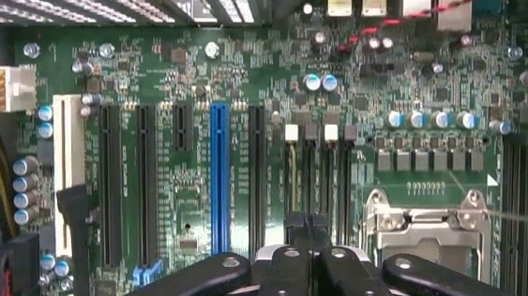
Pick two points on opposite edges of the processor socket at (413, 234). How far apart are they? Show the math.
True span ≈ 7.3 cm
Endpoints: (363, 234), (490, 235)
Span in the image = √((490 - 363)² + (235 - 234)²) = 127 px
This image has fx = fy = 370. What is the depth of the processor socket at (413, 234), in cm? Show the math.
Distance = focal length · true span / span in the image = 370 · 7.3 / 127 = 21.3 cm
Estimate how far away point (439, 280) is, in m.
0.086
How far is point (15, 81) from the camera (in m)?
0.187
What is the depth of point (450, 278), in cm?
8.7
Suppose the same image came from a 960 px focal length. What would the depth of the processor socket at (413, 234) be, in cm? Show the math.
Distance = focal length · true span / span in the image = 960 · 7.3 / 127 = 55.2 cm
